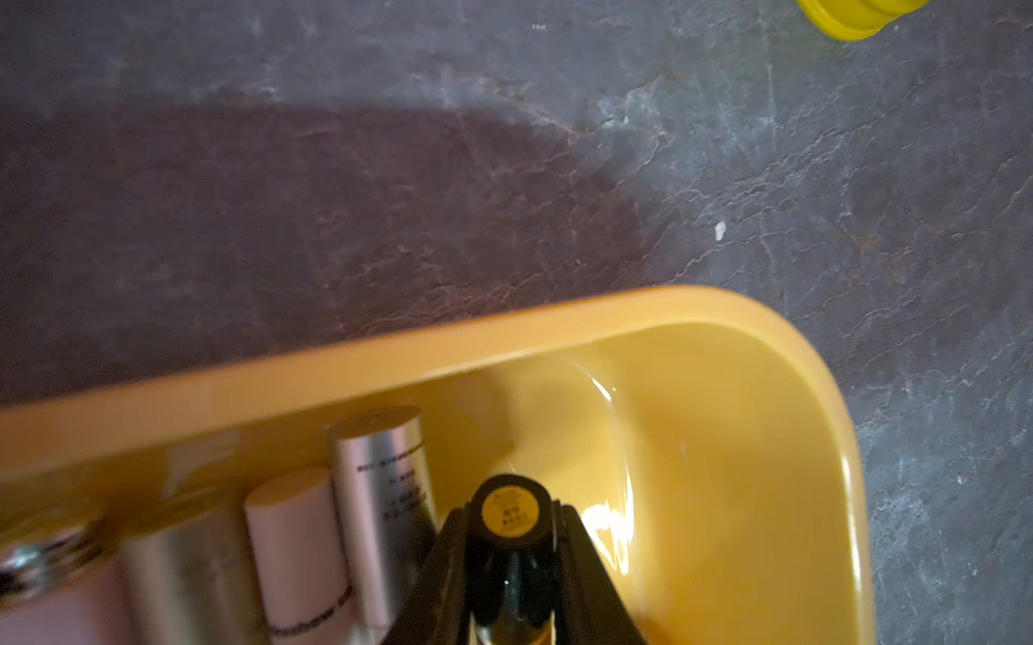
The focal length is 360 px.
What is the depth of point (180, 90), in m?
0.088
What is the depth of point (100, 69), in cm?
8.3
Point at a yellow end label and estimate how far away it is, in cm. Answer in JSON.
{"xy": [511, 509], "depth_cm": 8.1}
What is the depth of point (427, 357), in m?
0.044
